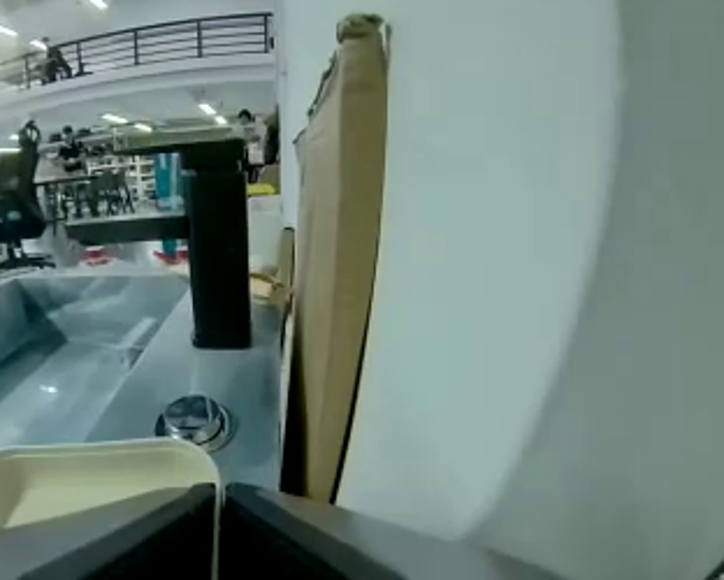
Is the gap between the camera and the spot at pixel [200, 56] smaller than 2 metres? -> No
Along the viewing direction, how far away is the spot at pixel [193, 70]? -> 4.620 metres
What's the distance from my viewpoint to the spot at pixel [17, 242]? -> 1.617 metres
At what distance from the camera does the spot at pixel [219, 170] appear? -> 0.217 metres
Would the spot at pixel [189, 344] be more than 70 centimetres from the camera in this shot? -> No
